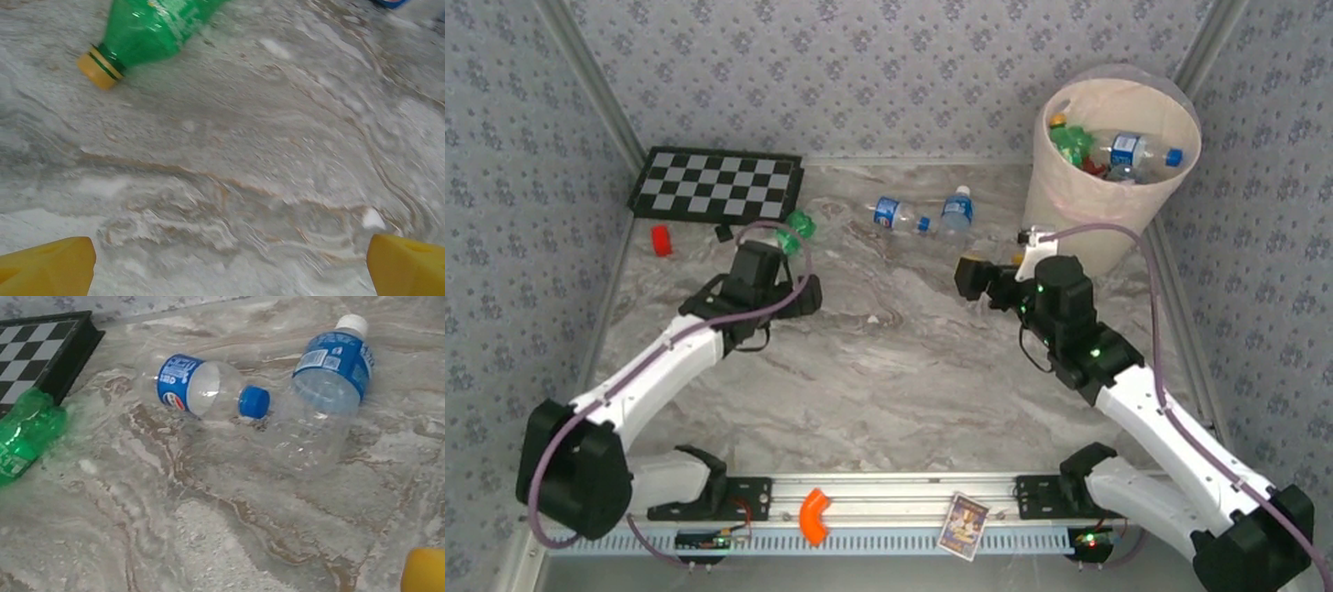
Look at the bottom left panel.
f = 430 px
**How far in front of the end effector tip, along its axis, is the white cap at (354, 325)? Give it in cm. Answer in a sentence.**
Measured along the approach axis, the fingertips are short of the white cap at (354, 325) by 33.0 centimeters.

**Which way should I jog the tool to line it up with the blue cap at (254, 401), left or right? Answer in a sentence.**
For alignment with the blue cap at (254, 401), the direction of travel is right.

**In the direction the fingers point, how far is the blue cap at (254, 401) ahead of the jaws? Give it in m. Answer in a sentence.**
In the pointing direction, the distance still to close between the jaws and the blue cap at (254, 401) is 0.301 meters.

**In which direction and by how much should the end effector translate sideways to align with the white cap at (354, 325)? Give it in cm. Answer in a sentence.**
I need to move sideways to line up with the white cap at (354, 325), and the move is 15.8 centimeters to the right.

